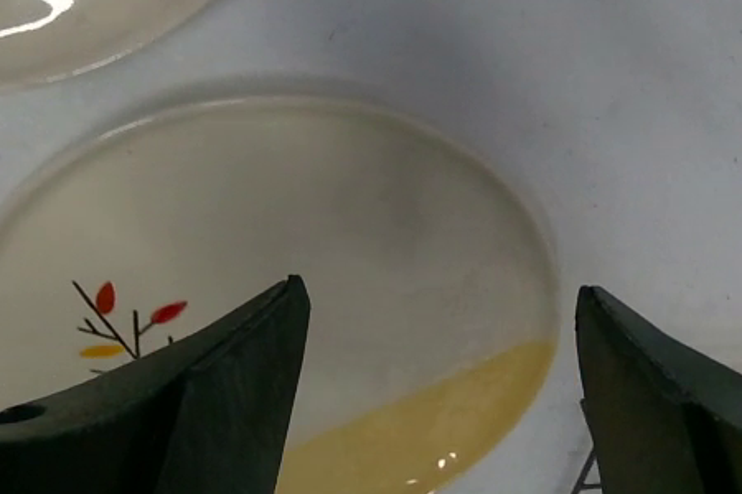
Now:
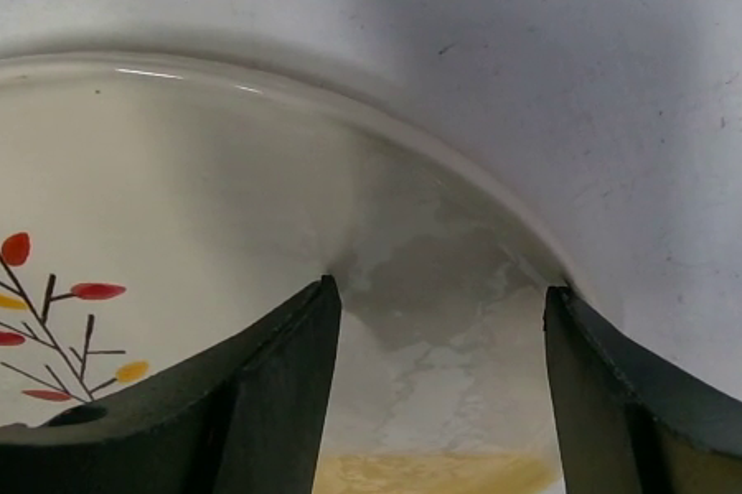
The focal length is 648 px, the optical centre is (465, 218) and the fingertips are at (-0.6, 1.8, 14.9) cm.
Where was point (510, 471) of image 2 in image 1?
[525, 361]
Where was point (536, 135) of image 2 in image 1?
[412, 71]
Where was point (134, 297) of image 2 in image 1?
[195, 308]
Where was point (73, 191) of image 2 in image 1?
[132, 233]
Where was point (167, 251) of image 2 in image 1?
[207, 256]
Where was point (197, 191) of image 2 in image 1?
[213, 199]
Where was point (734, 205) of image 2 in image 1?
[561, 66]
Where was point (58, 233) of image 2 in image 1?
[131, 272]
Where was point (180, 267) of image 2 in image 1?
[220, 266]
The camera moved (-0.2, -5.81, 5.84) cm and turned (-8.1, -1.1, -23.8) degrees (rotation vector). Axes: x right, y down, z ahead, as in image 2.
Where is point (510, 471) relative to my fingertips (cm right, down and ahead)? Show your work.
Match in image 1: (525, 361)
Lens distortion: small
With the camera's turn undone = (525, 361) rotated by (8.1, 1.1, 23.8) degrees = (493, 284)
Shift in y = 284 - 471 = -187 px
Pixels from centre = 284 - 218 = 66 px
Depth = (focal length * move down - pixels from centre * move ahead) / shift = (648 * (-5.81) - 66 * 5.84) / (-187) = (-3764.88 - 385.44) / (-187) = -4150.32 / (-187) = 22.2 cm
Right of the camera = (x - centre x) * depth / focal length = (510 - 465) * 22.2 / 648 = 1.5 cm
Down from the camera = (y - centre y) * depth / focal length = (471 - 218) * 22.2 / 648 = 8.7 cm
Offset = (right, down, depth) - fingertips = (1.5, 8.7, 22.2) - (-0.6, 1.8, 14.9) = (2.1, 6.9, 7.3) cm
Between the fingers? no
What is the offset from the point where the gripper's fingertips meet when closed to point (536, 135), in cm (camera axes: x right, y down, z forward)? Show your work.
Match in image 1: (412, 71)
Lens distortion: small
With the camera's turn undone = (412, 71) rotated by (8.1, 1.1, 23.8) degrees = (508, -33)
Shift in y = -33 - 135 = -168 px
Pixels from centre = -33 - 218 = -251 px
Depth = (focal length * move down - pixels from centre * move ahead) / shift = (648 * (-5.81) - (-251) * 5.84) / (-168) = (-3764.88 - (-1465.84)) / (-168) = -2299.04 / (-168) = 13.7 cm
Right of the camera = (x - centre x) * depth / focal length = (536 - 465) * 13.7 / 648 = 1.5 cm
Down from the camera = (y - centre y) * depth / focal length = (135 - 218) * 13.7 / 648 = -1.8 cm
Offset = (right, down, depth) - fingertips = (1.5, -1.8, 13.7) - (-0.6, 1.8, 14.9) = (2.1, -3.6, -1.2) cm
Between the fingers? no
